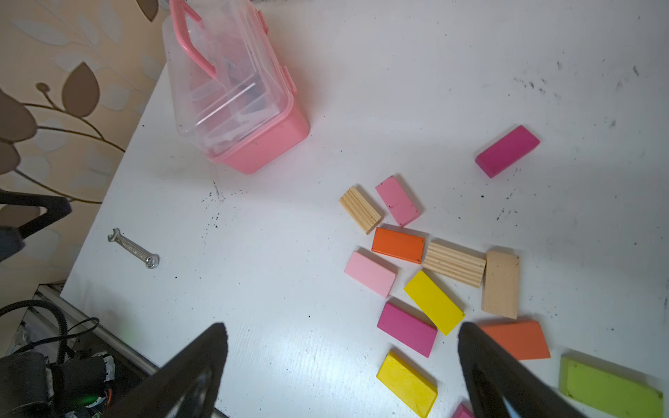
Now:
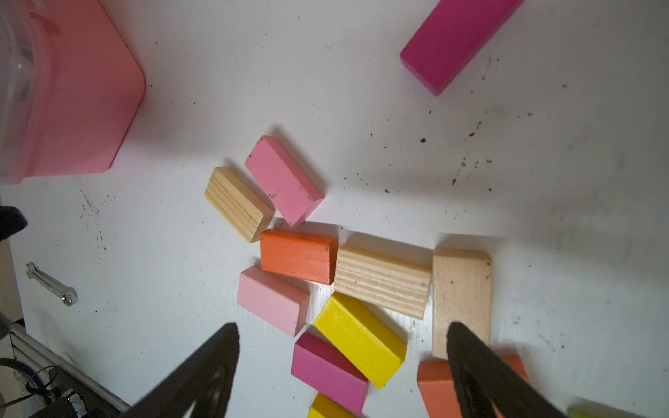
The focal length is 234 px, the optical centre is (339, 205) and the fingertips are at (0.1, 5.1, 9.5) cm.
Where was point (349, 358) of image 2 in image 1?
[425, 312]
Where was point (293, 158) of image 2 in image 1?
[404, 192]
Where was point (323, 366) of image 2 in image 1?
[404, 318]
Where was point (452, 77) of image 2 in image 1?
[499, 172]
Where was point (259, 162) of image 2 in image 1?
[386, 188]
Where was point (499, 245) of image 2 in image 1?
[521, 254]
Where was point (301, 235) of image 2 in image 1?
[404, 232]
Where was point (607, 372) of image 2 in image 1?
[580, 331]
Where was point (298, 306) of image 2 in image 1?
[394, 275]
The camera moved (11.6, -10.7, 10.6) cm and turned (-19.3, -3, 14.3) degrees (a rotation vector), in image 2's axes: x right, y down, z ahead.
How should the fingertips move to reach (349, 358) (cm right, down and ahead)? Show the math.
Same point in image 1: (425, 312)
Lens distortion: small
Corrected for the turn = (425, 312) rotated by (19.3, 3, -14.3) degrees = (445, 205)
Shift in y = 205 − 358 = -153 px
Pixels from centre = 205 − 205 = 0 px
Depth = (focal length × move down − pixels from centre × move ahead) / shift = (234 × (-10.7) − 0 × 10.6) / (-153) = (-2503.8 − 0) / (-153) = -2503.8 / (-153) = 16.4 cm
Right of the camera ≈ 0.7 cm
Down from the camera ≈ 10.1 cm
Offset = (right, down, depth) − fingertips = (0.7, 10.1, 16.4) − (0.1, 5.1, 9.5) = (0.6, 5.0, 6.9) cm
Between the fingers? no
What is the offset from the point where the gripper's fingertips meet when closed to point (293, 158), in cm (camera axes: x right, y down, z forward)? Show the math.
Same point in image 1: (404, 192)
Lens distortion: small
Corrected for the turn = (404, 192) rotated by (19.3, 3, -14.3) degrees = (408, 88)
Shift in x = 408 − 293 = 115 px
Pixels from centre = 408 − 339 = 69 px
Depth = (focal length × move right − pixels from centre × move ahead) / shift = (234 × 11.6 − 69 × 10.6) / 115 = (2714.4 − 731.4) / 115 = 1983 / 115 = 17.2 cm
Right of the camera ≈ -3.4 cm
Down from the camera ≈ -3.2 cm
Offset = (right, down, depth) − fingertips = (-3.4, -3.2, 17.2) − (0.1, 5.1, 9.5) = (-3.5, -8.3, 7.7) cm
Between the fingers? no
